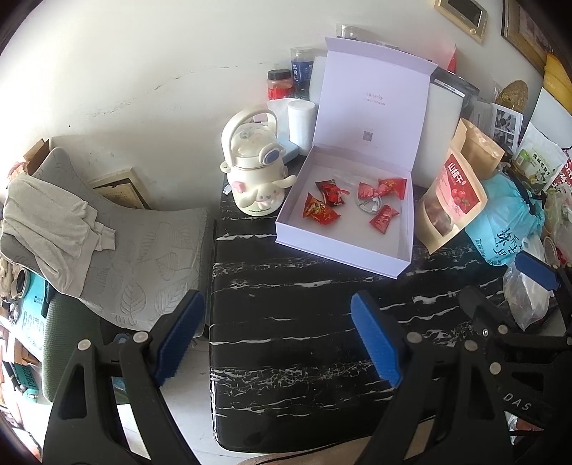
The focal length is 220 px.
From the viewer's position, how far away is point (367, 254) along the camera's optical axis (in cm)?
30.2

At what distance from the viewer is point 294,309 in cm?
31.1

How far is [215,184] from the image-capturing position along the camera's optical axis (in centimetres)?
80.4

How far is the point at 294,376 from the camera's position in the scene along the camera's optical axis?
10.02 inches

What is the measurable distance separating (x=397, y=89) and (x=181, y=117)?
58.4 centimetres

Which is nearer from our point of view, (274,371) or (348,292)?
(274,371)

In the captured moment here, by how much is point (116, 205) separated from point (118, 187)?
0.256 feet

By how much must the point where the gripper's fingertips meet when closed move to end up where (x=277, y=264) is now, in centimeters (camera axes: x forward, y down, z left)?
(22.2, 2.2, 0.1)

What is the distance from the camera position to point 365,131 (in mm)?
383

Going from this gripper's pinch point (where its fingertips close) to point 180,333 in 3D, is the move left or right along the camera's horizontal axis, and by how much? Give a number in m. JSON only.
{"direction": "left", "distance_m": 0.043}

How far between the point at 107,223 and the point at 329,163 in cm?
77.8

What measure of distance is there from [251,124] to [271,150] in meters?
0.063

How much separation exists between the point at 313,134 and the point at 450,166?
11.59 inches

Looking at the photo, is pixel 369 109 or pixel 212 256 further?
pixel 212 256

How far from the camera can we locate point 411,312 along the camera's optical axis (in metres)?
0.289

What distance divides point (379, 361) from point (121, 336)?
988mm

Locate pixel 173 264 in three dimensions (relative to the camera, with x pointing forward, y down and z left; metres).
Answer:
(0.664, 0.116, 0.348)

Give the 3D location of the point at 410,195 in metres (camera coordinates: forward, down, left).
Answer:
(0.359, -0.065, -0.250)

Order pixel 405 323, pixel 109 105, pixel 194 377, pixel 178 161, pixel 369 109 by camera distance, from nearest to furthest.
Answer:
pixel 405 323 → pixel 369 109 → pixel 109 105 → pixel 178 161 → pixel 194 377

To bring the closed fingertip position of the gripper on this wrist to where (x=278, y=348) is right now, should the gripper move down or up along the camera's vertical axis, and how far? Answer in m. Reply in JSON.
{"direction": "down", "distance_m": 0.134}

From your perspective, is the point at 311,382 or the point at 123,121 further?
the point at 123,121

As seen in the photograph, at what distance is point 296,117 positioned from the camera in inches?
16.53

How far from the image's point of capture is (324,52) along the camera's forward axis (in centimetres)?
40.3

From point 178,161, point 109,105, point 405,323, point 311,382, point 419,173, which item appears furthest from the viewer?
point 178,161

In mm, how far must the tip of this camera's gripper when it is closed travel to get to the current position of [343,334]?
215

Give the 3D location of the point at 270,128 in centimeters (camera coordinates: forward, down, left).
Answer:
(31.7, -15.8, 1.2)

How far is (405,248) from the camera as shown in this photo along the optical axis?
0.314 m
